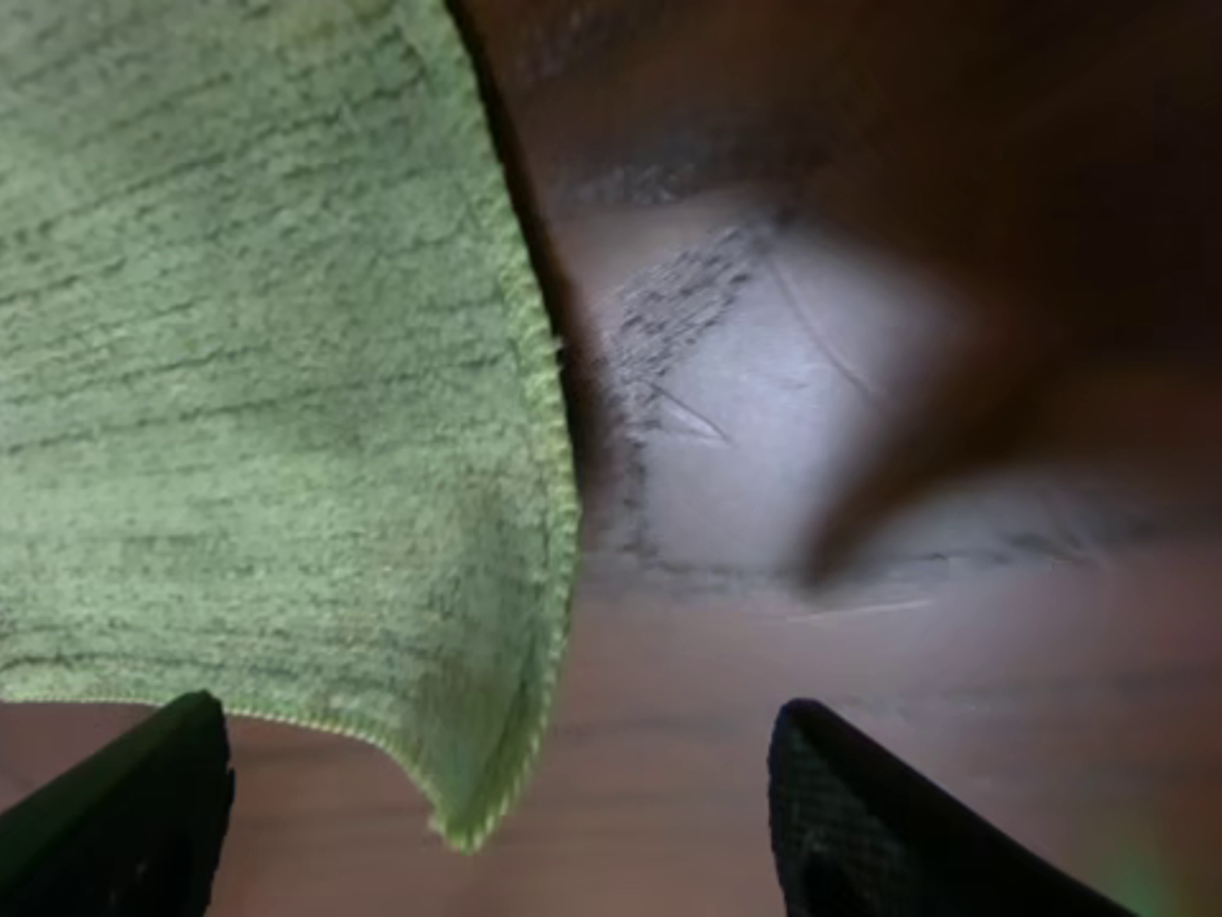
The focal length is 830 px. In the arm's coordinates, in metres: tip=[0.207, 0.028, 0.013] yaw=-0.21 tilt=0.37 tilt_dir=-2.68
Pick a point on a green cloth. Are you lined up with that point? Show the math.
Green cloth: at (131, 444)
Where the gripper would land: (546, 606)
Offset right in the picture ≈ -0.068 m
Offset up in the picture ≈ 0.009 m
Picture right, in the arm's axes = (cos(yaw), sin(yaw)) = (cos(-0.21), sin(-0.21)) = (0.978, -0.208)
Picture up, in the arm's axes = (-sin(yaw), cos(yaw)) = (0.208, 0.978)
Move = offset right × picture right + offset up × picture up = -0.068 × (0.978, -0.208) + 0.009 × (0.208, 0.978) = (-0.065, 0.023) m
New position = tip + move = (0.207, 0.028) + (-0.065, 0.023) = (0.142, 0.051) m
Distance to move = √((-0.065)² + 0.023²) = 0.069 m
Lined up (within 0.02 m)? 0.069 ≥ 0.02, so no
